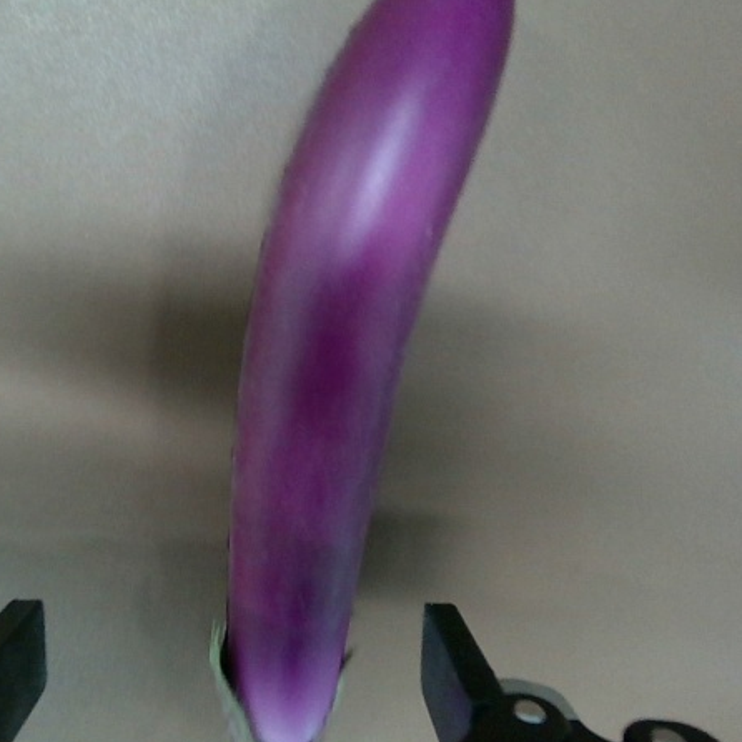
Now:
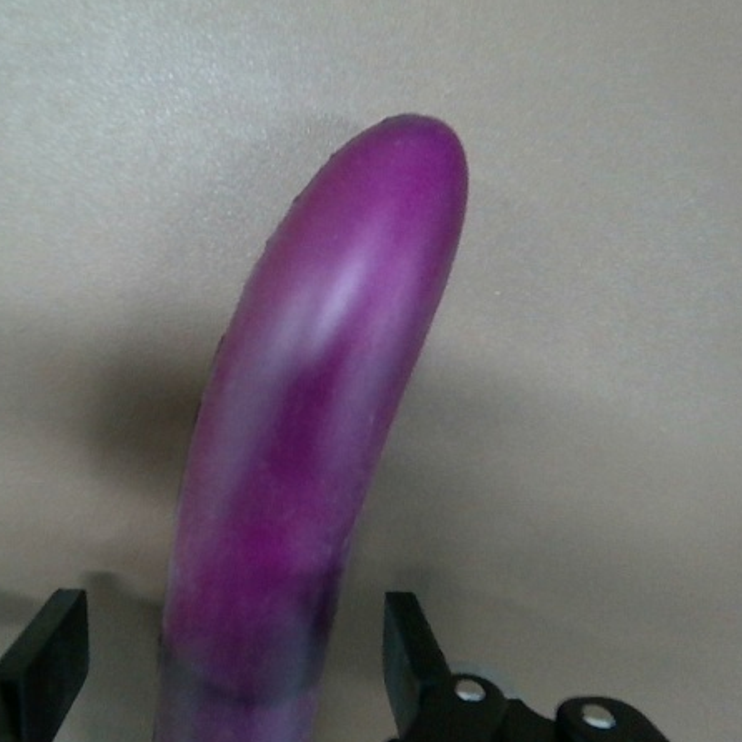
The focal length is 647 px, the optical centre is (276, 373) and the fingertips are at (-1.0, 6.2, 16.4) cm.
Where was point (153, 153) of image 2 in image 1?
[175, 26]
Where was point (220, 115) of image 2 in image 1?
out of view
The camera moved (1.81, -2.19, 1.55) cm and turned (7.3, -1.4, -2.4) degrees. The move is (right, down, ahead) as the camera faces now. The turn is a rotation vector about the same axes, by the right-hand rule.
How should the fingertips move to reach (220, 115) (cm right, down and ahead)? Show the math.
Match in image 1: out of view, so can't triangulate
Estimated depth ≈ 14.5 cm
Right of the camera = (x − centre x) × depth / focal length = (220 − 276) × 14.5 / 647 = -1.3 cm
Down from the camera = (y − centre y) × depth / focal length = (115 − 373) × 14.5 / 647 = -5.8 cm
Offset = (right, down, depth) − fingertips = (-1.3, -5.8, 14.5) − (-1.0, 6.2, 16.4) = (-0.3, -12.0, -1.9) cm
Is that point where the fingertips would close? no
